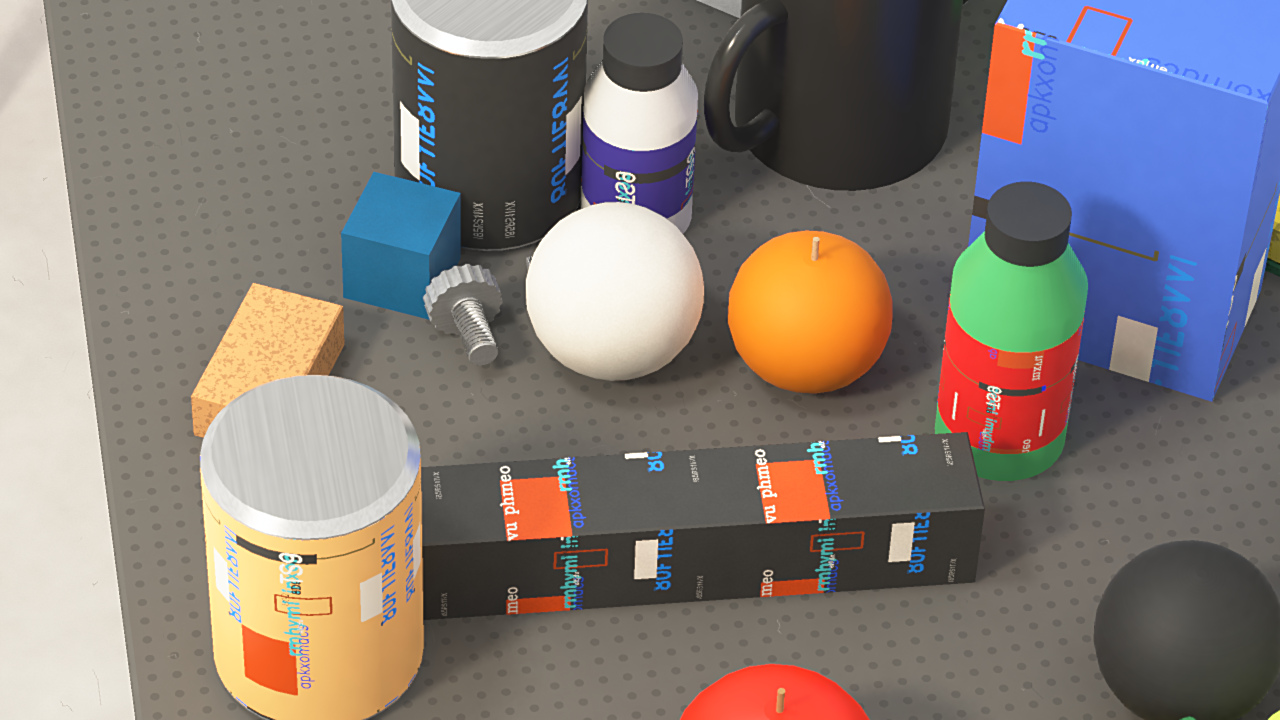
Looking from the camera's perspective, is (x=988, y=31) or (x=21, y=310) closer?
(x=988, y=31)

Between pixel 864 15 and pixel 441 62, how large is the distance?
163 mm

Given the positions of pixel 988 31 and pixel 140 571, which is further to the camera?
pixel 988 31

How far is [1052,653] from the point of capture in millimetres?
1503

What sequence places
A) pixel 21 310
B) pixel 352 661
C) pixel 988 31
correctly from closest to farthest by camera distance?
pixel 352 661 < pixel 988 31 < pixel 21 310

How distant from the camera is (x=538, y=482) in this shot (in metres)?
1.496

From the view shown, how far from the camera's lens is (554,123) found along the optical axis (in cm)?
159.2

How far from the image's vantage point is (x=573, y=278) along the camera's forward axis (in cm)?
154.4

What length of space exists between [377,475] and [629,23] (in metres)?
0.262

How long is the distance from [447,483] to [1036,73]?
0.843 feet

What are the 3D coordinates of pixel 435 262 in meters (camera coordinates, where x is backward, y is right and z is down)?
(-1.594, -0.077, -0.037)

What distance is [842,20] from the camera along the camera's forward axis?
159.7cm

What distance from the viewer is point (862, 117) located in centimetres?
163.3

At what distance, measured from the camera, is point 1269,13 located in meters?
1.508

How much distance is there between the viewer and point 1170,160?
1512mm

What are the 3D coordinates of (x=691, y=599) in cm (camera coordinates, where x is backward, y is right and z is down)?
(-151.3, 1.9, 8.6)

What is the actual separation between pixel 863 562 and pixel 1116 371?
151 mm
